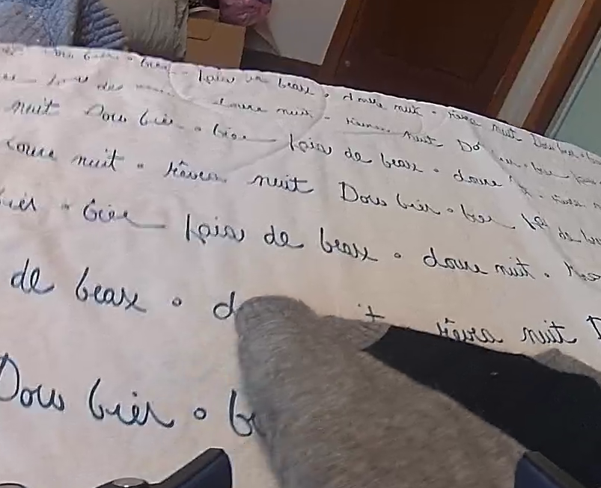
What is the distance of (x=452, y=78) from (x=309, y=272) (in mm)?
2352

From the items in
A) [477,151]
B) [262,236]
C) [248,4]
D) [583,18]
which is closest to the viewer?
[262,236]

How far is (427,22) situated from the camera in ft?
7.345

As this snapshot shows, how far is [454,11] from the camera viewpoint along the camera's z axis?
2.221 metres

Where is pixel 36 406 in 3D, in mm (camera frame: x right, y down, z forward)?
(-107, 60, 198)

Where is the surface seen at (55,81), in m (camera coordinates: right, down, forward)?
(-0.209, -0.142, 0.428)

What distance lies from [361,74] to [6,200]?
2.213 m

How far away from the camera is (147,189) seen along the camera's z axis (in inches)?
12.95

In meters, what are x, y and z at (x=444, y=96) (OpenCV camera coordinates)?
(0.643, -0.694, 2.462)

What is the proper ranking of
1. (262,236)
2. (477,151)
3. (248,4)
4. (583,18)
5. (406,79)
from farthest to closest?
(406,79), (248,4), (583,18), (477,151), (262,236)

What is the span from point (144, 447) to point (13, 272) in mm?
113

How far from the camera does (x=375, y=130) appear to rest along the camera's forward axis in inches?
19.13

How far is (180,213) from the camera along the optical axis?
319 millimetres

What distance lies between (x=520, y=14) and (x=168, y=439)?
254.9cm

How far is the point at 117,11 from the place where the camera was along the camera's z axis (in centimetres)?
155.2

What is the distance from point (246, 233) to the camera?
0.317 metres

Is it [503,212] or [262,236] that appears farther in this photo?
[503,212]

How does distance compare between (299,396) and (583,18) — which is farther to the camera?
(583,18)

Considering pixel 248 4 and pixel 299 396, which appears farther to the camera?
pixel 248 4

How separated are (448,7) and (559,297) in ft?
7.191

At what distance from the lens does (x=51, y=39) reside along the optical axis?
725 mm

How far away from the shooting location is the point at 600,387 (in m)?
0.259

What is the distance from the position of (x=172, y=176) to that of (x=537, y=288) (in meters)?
0.249
